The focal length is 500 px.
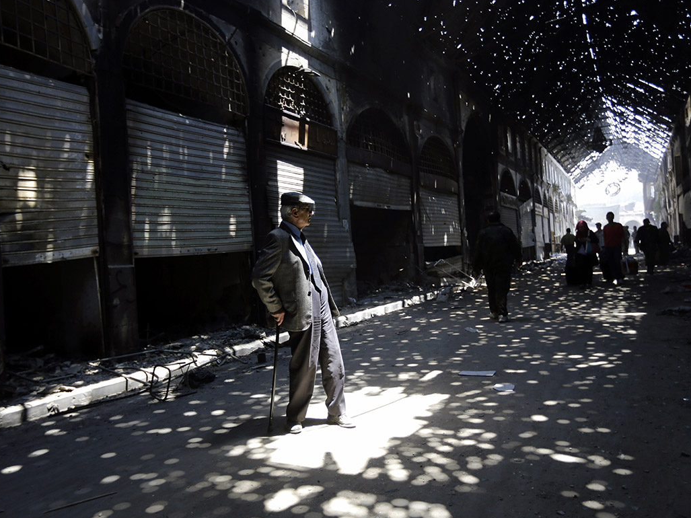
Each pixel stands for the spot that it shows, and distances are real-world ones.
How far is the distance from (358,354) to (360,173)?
7795 millimetres

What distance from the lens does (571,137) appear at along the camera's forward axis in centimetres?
4149

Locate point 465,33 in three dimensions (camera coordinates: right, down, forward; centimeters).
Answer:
(447, -842, 1859)

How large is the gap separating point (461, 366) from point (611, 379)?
5.13ft

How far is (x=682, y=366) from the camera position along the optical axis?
512 cm

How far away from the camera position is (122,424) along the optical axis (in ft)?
15.1

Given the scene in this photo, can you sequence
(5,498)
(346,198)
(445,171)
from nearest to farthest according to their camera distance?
1. (5,498)
2. (346,198)
3. (445,171)

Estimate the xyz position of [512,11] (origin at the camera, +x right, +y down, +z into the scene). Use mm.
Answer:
(6244, -9280, 18661)

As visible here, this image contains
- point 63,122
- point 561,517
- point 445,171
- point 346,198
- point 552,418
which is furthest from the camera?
point 445,171

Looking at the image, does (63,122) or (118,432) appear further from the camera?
(63,122)

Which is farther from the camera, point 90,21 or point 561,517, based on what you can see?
point 90,21

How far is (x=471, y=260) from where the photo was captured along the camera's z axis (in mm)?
20714

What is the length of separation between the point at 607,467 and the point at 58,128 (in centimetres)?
714

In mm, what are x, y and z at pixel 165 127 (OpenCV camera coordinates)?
(-2980, -2181, 8253)

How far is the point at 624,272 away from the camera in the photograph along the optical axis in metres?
15.7

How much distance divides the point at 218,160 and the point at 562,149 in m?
42.1

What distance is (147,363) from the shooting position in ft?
22.4

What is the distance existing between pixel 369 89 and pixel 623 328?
32.1ft

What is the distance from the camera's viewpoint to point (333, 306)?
4359 millimetres

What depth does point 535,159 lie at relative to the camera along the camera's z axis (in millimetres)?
36097

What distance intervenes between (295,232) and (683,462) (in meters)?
3.09

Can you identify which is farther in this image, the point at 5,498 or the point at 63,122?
the point at 63,122

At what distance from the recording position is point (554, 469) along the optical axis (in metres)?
2.98
